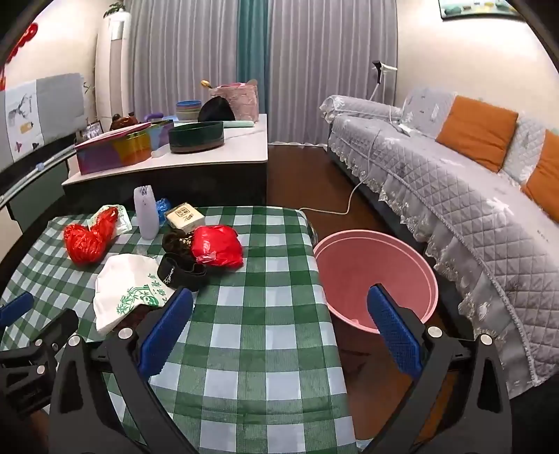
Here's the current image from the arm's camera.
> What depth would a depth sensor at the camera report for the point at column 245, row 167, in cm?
39.6 cm
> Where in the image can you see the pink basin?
column 381, row 276
